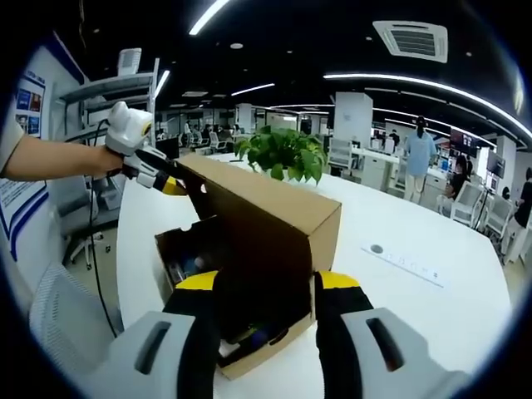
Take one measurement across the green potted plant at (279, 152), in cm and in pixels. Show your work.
True span ≈ 35.5 cm
Edges: (241, 139), (324, 167)
Span in the image = √((324 - 241)² + (167 - 139)²) = 88 px
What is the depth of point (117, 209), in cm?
170.7
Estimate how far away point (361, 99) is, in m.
4.313
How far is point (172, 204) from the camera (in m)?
0.643
